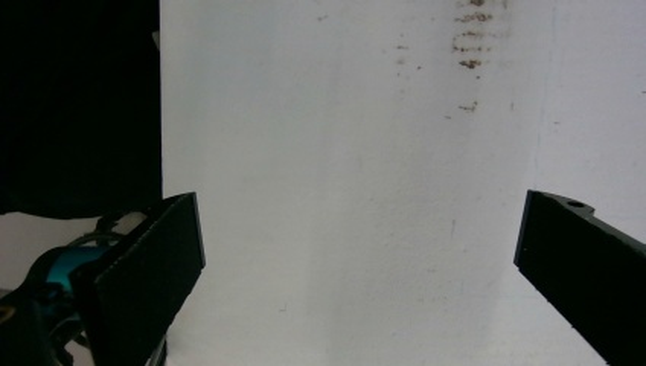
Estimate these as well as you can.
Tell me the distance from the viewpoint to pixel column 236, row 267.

~27 centimeters.

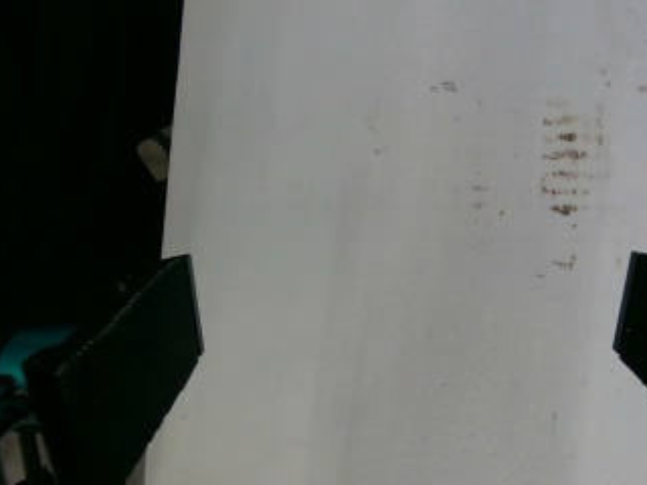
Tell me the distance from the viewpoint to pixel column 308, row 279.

~26 centimeters.

